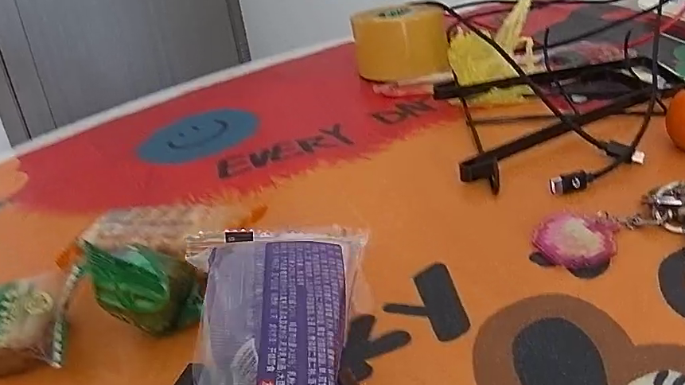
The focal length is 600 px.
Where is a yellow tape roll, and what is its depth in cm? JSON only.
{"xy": [401, 43], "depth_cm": 44.8}
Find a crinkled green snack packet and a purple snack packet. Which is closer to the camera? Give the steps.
Crinkled green snack packet: pixel (145, 287), depth ≈ 23.3 cm
Purple snack packet: pixel (273, 327), depth ≈ 13.2 cm
Comparison: 13.2 < 23.3
Closer: purple snack packet
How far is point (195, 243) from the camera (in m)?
0.264
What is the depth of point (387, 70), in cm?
46.2
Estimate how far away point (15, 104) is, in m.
1.786
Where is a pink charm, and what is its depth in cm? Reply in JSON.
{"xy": [574, 240], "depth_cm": 25.8}
